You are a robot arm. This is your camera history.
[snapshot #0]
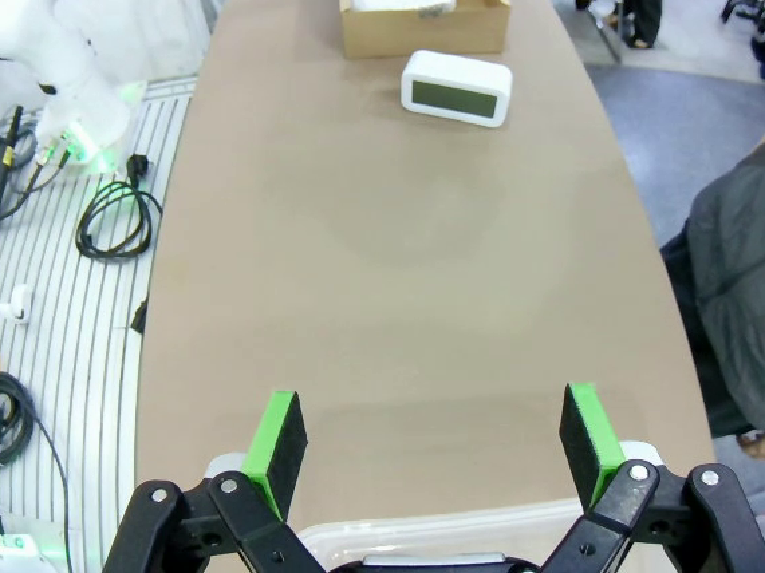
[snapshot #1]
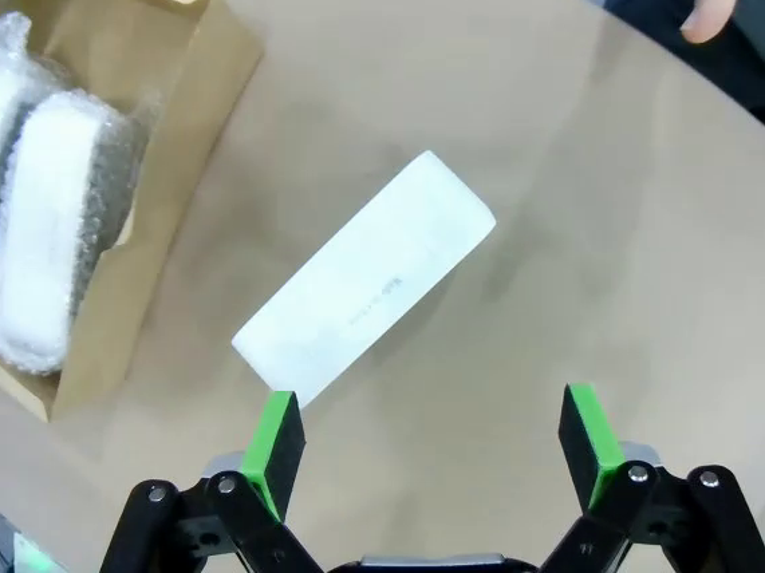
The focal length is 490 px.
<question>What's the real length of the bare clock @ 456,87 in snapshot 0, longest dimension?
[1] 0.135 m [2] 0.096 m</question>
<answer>[1]</answer>
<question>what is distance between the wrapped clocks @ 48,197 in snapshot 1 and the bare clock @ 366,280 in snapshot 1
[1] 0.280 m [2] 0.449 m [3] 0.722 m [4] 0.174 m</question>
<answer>[4]</answer>
